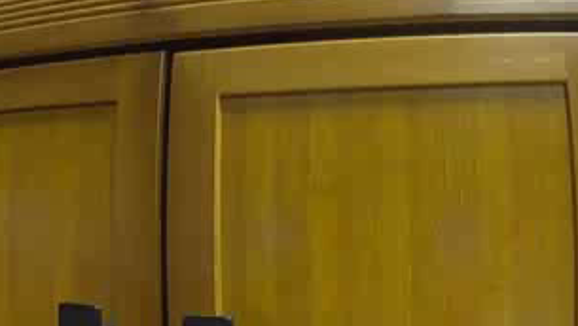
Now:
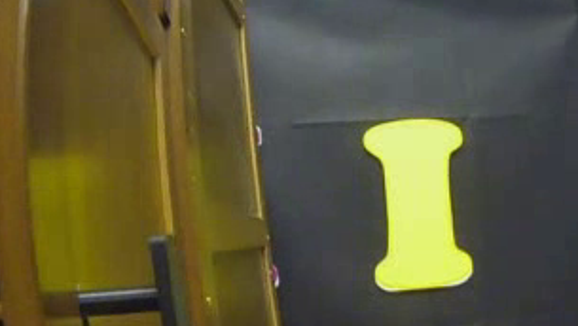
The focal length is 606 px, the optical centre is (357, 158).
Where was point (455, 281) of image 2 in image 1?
out of view
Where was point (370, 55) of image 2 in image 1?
out of view
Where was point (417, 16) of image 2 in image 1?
out of view
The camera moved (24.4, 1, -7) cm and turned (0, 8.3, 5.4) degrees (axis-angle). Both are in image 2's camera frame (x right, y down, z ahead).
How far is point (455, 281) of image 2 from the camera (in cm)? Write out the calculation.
Match in image 1: out of view, so can't triangulate
Estimated depth ≈ 100.4 cm
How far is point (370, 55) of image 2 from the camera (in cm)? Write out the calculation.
Match in image 1: out of view, so can't triangulate
Estimated depth ≈ 105.4 cm
